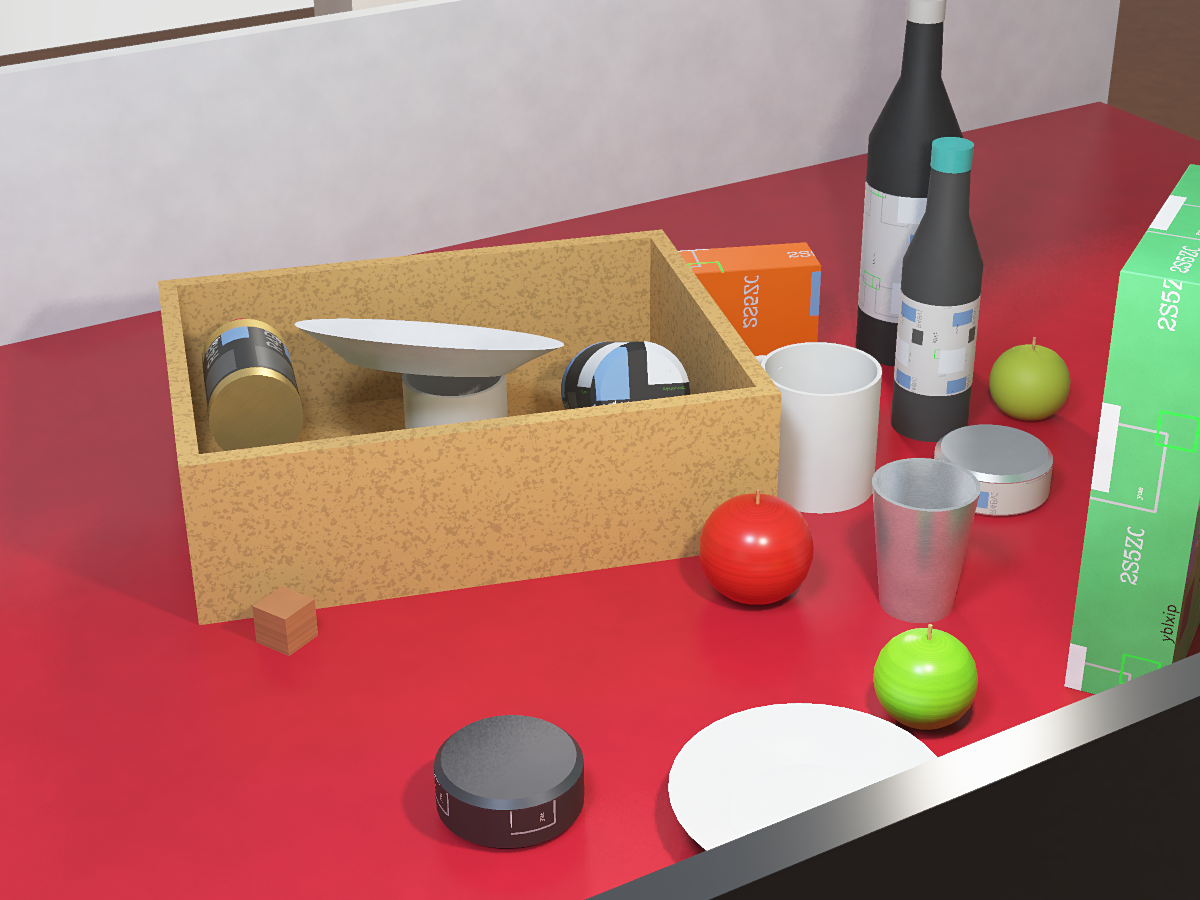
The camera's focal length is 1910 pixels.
> how about the can at x=1001, y=467, is it farther than 300 centimeters from the camera
No
> the bottle at x=939, y=304 further from lens than point x=728, y=685
Yes
> Estimate the camera's range to the mug at x=825, y=424. A rough figure will do.
About 135 centimeters
> Less than 77 centimeters between the lens and point x=348, y=578?
No
> How far does the bottle at x=939, y=304 sit from the can at x=1001, y=467? A rough figure will do.
About 14 centimeters
